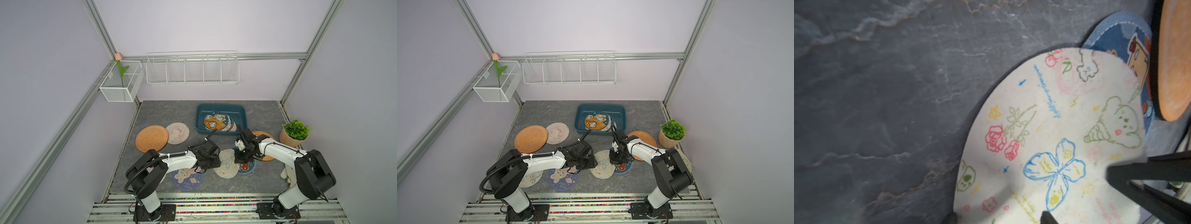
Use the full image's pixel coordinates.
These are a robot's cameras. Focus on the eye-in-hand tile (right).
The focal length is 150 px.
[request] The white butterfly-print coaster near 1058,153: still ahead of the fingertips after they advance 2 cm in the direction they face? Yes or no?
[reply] Yes.
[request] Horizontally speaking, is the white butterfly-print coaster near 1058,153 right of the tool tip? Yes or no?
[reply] Yes.
